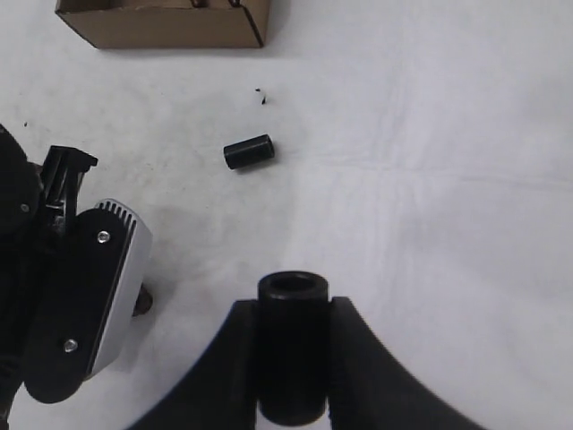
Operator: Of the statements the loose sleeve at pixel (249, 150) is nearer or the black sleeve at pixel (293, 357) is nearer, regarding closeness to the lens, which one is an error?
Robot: The loose sleeve is nearer
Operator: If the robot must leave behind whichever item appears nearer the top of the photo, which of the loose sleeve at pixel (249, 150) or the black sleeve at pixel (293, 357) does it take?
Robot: The black sleeve
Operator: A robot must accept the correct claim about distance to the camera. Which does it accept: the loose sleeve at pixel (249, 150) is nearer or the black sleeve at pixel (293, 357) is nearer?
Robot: The black sleeve is nearer
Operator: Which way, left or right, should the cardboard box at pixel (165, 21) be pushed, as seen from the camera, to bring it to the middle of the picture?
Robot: Right
